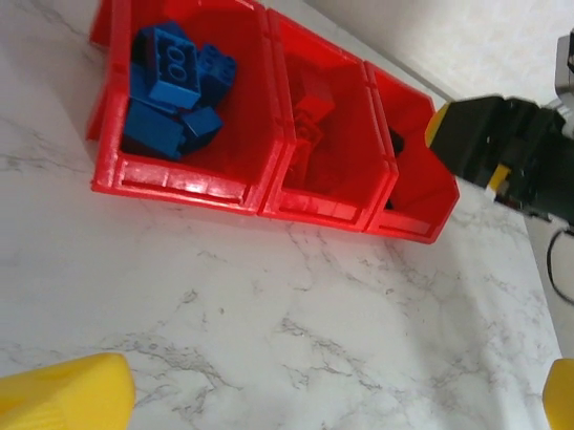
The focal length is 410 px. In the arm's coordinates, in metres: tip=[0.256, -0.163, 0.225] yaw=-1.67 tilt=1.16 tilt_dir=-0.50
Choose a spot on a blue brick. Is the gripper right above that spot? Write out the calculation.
Blue brick: at (173, 84)
Spot straight below the gripper: (98, 427)
Error right in the image ≈ -0.022 m (measured parallel to the ground, though from here the point appears right of the landing spot)
Error up in the image ≈ 0.225 m
Image right, in the arm's axes = (cos(yaw), sin(yaw)) = (cos(-1.67), sin(-1.67)) = (-0.099, -0.995)
Image up, in the arm's axes = (-sin(yaw), cos(yaw)) = (0.995, -0.099)
Move = error right * image right + error up * image up = -0.022 * (-0.099, -0.995) + 0.225 * (0.995, -0.099) = (0.226, 0.000) m
New position = tip + move = (0.256, -0.163) + (0.226, 0.000) = (0.482, -0.163) m
Length of the move = sqrt(0.226^2 + 0.000^2) = 0.226 m
Lined up (within 0.02 m)? 0.226 >= 0.02, so no
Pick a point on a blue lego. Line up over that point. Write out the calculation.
Blue lego: at (217, 67)
Spot straight below the gripper: (98, 427)
Error right in the image ≈ 0.009 m
Error up in the image ≈ 0.277 m
Image right, in the arm's axes = (cos(yaw), sin(yaw)) = (cos(-1.67), sin(-1.67)) = (-0.099, -0.995)
Image up, in the arm's axes = (-sin(yaw), cos(yaw)) = (0.995, -0.099)
Move = error right * image right + error up * image up = 0.009 * (-0.099, -0.995) + 0.277 * (0.995, -0.099) = (0.275, -0.036) m
New position = tip + move = (0.256, -0.163) + (0.275, -0.036) = (0.531, -0.199) m
Length of the move = sqrt(0.275^2 + (-0.036)^2) = 0.277 m
Lined up to begin with (within 0.02 m)? 0.277 >= 0.02, so no
